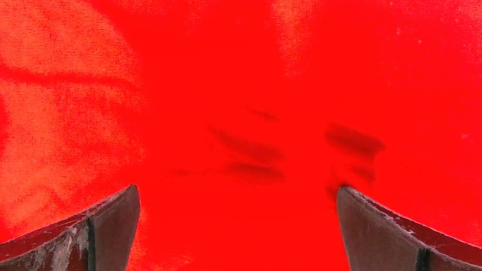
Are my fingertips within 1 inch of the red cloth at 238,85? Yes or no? no
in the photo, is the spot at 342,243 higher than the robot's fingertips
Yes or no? no
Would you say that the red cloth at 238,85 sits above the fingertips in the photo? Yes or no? yes
